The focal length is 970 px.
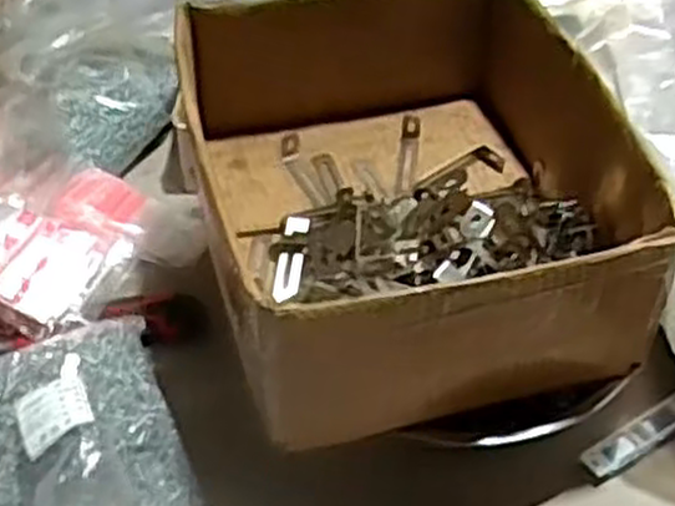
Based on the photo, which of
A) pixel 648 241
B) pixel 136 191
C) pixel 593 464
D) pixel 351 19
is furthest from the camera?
pixel 136 191

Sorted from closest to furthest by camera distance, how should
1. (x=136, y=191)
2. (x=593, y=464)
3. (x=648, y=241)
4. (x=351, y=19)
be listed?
1. (x=648, y=241)
2. (x=593, y=464)
3. (x=351, y=19)
4. (x=136, y=191)

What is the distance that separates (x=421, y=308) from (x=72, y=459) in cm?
21.5

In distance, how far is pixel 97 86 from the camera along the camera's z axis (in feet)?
2.742

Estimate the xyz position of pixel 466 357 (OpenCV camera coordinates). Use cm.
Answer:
(7.2, 5.8, 53.7)

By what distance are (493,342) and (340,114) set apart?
0.303 m

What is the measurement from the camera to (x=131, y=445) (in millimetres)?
609

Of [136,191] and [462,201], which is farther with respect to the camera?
[136,191]

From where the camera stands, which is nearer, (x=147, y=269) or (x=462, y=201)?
(x=462, y=201)

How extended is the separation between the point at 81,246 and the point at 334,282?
0.736 ft

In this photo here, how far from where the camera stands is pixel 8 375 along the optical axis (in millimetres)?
624

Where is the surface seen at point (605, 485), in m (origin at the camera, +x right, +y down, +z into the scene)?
(0.176, 0.153, 0.623)

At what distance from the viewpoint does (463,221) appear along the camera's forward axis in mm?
631

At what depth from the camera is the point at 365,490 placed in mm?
670

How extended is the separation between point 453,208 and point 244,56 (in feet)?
0.655

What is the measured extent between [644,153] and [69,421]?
0.371 m

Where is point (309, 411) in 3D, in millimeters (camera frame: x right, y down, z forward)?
(-15, 88, 533)

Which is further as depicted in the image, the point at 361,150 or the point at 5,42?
the point at 5,42

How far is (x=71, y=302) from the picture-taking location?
28.12 inches

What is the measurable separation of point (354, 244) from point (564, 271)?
0.163 m

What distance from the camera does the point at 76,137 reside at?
0.831m

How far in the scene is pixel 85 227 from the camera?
767 millimetres

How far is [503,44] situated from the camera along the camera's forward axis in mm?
752
